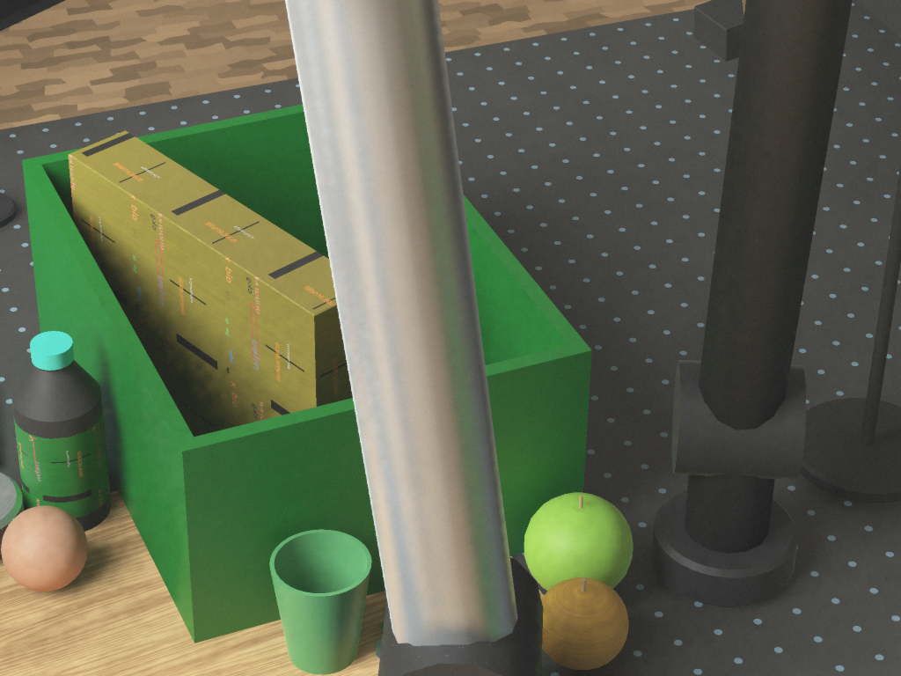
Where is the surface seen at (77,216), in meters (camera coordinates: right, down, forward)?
(-0.290, -0.094, 1.823)

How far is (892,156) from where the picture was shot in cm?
219.7

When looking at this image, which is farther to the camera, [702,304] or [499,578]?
[702,304]

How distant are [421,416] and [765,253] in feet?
0.902

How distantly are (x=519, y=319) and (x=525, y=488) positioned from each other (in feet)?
0.414

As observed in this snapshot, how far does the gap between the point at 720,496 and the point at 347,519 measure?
0.860ft

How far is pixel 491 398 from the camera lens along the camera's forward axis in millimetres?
1627

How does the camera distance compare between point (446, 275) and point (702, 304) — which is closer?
point (446, 275)

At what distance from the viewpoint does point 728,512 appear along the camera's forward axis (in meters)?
1.654

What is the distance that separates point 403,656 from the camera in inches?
56.72

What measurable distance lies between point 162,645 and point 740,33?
647 mm

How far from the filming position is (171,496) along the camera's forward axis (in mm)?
1604

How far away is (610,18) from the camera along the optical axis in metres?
4.141

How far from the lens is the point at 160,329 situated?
179.5 centimetres

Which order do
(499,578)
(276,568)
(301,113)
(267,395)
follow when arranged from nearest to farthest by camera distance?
(499,578) < (276,568) < (267,395) < (301,113)

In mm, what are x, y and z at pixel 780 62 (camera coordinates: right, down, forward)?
(190, -159, 1355)

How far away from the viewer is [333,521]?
1.629m
